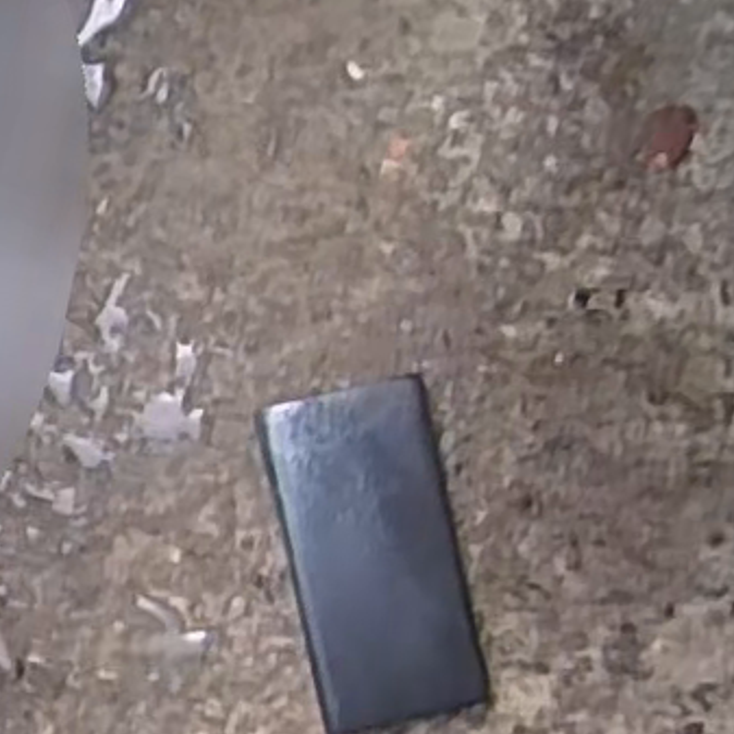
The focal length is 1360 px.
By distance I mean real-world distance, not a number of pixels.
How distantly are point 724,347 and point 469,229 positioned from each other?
0.113 m

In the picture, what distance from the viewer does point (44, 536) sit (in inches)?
21.16

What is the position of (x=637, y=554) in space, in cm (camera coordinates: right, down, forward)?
(10.8, 7.5, 54.1)

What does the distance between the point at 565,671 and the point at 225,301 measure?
0.201 m

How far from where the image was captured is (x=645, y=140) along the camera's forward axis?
22.03 inches

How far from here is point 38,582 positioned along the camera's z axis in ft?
1.756

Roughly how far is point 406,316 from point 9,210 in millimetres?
163

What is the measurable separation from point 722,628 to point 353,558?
154mm

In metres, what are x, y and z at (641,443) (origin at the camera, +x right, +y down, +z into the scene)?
(0.110, 0.031, 0.547)

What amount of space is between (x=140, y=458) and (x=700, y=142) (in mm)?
257

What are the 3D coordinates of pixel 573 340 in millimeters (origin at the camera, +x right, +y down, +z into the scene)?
(83, -10, 550)

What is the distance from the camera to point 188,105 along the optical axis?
55.8cm

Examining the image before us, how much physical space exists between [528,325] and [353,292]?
0.232 ft

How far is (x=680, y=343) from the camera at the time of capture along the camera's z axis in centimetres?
55.3

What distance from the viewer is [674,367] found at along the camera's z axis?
55.2 centimetres

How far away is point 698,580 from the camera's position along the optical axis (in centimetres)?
54.1

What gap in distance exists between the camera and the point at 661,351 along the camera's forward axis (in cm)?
55.2

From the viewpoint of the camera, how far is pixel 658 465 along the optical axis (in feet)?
1.786
